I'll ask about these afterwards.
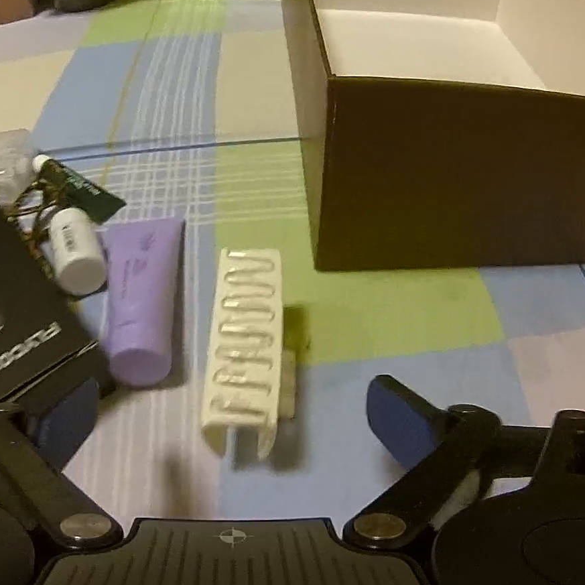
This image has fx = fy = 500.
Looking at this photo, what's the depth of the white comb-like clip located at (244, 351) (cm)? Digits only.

18.9

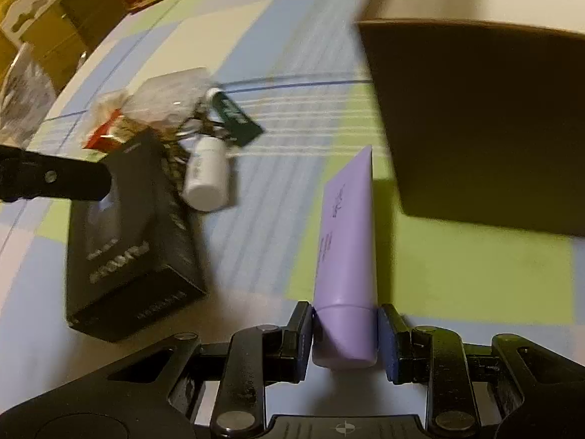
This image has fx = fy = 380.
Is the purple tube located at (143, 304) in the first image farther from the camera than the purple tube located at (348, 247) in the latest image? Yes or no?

Yes.

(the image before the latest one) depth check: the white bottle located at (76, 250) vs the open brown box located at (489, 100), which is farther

white bottle

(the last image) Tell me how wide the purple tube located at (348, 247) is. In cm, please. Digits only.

2.3

